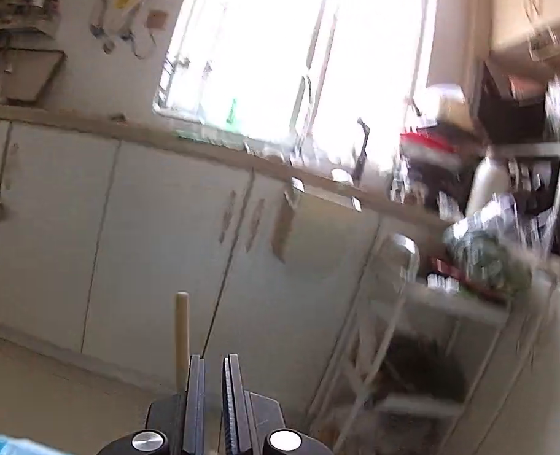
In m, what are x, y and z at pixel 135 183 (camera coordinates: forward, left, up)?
(0.964, 0.384, 0.126)

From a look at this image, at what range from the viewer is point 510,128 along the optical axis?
1315 millimetres

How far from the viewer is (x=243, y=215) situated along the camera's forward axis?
3.295ft

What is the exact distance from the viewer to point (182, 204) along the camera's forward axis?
3.233 feet

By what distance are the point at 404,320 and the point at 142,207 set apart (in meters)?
0.787

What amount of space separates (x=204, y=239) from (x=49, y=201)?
18.53 inches

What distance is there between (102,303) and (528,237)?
1.202m

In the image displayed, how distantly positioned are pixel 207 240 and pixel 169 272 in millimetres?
142

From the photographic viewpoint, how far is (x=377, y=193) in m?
1.045

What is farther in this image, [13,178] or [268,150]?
[268,150]

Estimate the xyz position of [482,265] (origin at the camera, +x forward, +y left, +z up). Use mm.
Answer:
(817, -493, -75)

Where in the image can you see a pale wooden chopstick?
[181,338]

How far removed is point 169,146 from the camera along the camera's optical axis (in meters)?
0.959

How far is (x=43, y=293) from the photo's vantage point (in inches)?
38.55

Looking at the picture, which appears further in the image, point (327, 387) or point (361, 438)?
point (327, 387)

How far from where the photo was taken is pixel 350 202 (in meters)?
0.936

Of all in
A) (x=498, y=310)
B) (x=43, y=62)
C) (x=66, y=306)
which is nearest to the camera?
(x=498, y=310)

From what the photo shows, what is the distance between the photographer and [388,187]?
158.4 centimetres
